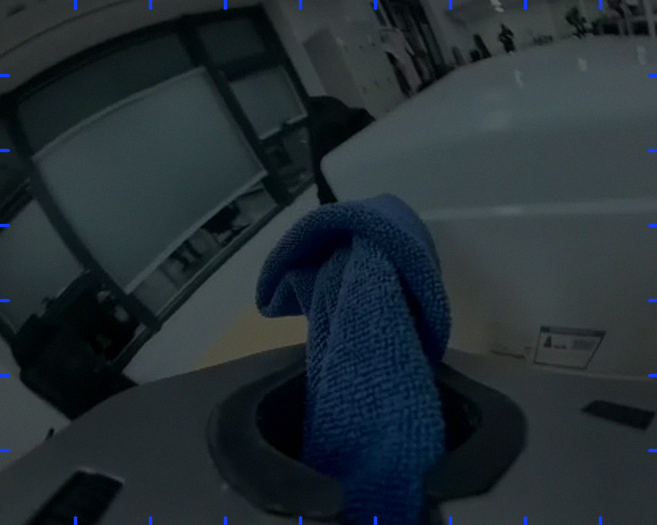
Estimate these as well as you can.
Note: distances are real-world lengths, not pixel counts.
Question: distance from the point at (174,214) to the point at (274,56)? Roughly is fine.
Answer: 204 cm

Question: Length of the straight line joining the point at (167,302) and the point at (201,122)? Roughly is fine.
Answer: 163 cm

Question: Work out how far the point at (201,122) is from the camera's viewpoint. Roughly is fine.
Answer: 187 cm

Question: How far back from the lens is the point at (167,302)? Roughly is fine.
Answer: 196 cm

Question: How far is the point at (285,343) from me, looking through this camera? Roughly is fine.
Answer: 44 cm

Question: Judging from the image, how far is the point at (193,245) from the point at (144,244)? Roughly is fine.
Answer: 43 cm

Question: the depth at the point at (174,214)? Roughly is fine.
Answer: 188 cm

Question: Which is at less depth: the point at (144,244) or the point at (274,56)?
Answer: the point at (144,244)

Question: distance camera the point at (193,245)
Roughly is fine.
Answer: 207 cm

